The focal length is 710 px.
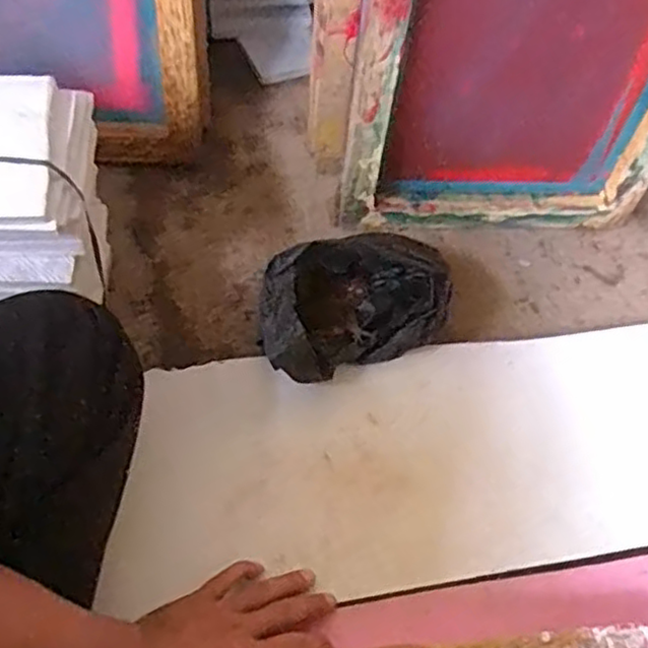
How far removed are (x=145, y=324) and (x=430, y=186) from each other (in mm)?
352

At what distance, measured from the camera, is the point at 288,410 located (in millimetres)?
681

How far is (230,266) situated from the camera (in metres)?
0.80

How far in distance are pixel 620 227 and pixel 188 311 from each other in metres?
0.53

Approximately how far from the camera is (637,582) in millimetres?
636

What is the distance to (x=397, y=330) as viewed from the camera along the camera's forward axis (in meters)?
0.71

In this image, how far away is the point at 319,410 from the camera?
0.69 m

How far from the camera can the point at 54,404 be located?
0.56 meters

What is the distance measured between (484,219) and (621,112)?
0.18m

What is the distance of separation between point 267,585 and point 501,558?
0.706ft

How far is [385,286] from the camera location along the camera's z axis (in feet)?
2.31

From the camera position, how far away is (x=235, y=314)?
77.3cm

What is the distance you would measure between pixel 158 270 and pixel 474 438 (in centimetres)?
38.1

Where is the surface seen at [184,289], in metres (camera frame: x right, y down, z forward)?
(-0.152, -0.038, 0.777)

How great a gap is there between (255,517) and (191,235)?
1.085 ft

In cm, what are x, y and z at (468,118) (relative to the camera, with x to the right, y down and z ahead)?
(15.5, -22.0, 74.2)

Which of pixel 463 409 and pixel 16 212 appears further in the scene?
pixel 463 409

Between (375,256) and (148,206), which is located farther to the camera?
(148,206)

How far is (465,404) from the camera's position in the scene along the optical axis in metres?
0.71

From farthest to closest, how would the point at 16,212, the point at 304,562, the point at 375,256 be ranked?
1. the point at 375,256
2. the point at 304,562
3. the point at 16,212

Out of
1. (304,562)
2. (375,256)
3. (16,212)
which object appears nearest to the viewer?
(16,212)

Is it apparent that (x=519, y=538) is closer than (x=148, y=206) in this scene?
Yes

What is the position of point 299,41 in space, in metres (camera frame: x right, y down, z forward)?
(-0.033, -0.373, 0.921)
